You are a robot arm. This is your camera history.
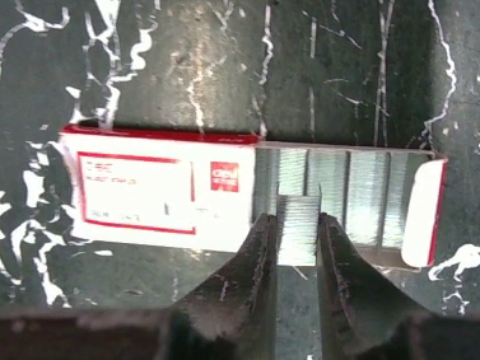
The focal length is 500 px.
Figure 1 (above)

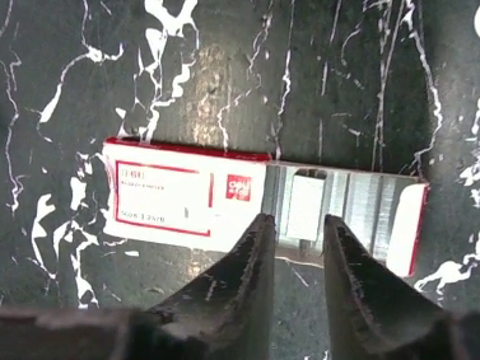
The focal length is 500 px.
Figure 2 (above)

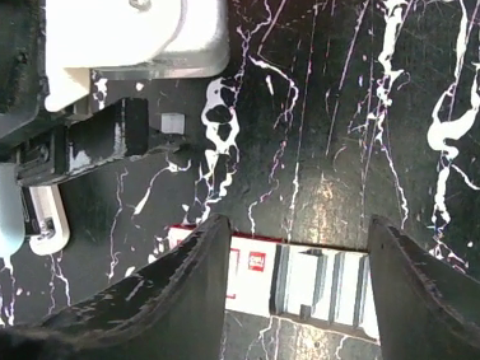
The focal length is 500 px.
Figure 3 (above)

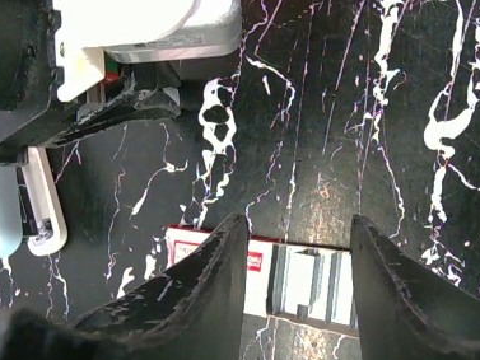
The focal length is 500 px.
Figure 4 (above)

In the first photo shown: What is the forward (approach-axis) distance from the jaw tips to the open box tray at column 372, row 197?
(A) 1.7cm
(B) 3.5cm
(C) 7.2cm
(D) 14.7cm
(A) 1.7cm
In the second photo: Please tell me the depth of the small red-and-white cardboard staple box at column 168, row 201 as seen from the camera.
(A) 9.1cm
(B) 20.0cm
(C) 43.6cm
(B) 20.0cm
